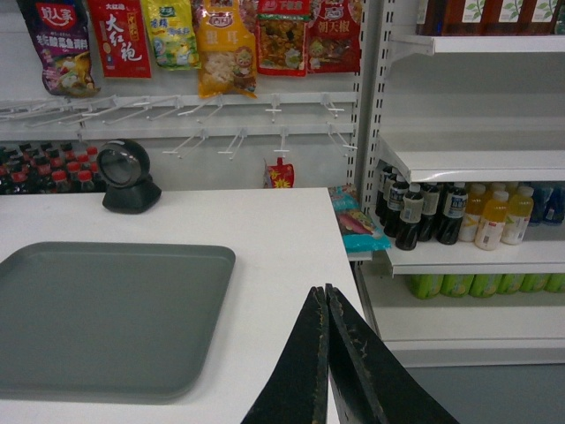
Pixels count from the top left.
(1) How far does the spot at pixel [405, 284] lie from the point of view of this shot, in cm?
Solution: 132.3 centimetres.
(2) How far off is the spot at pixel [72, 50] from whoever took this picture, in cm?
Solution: 95.3 centimetres.
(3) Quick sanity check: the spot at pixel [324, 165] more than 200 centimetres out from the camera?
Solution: No.
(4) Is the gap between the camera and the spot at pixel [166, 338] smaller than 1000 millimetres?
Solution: Yes.
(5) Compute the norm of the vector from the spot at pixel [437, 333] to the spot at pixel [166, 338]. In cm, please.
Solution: 97.6 centimetres.
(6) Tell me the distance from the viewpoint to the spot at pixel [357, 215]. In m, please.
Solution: 1.067 metres.
